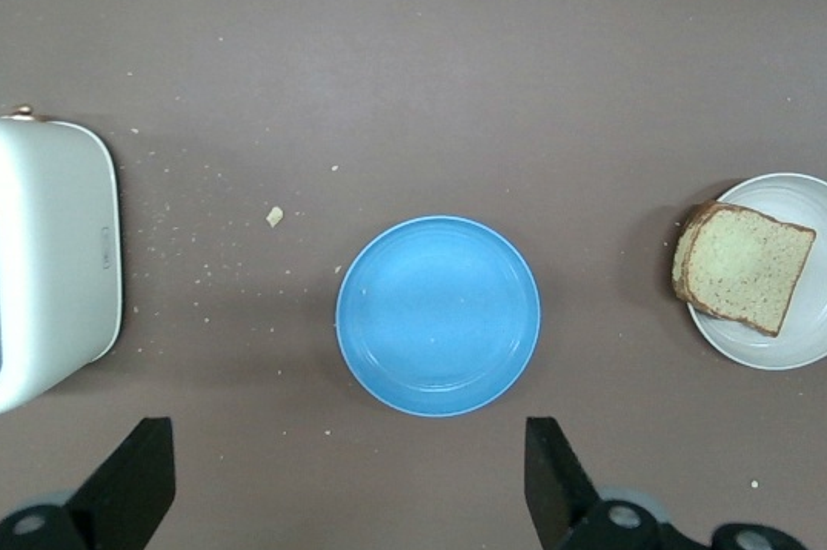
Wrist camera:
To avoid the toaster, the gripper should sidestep right.
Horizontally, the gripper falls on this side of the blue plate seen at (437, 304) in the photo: left
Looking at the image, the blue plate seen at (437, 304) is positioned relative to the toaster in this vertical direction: down.
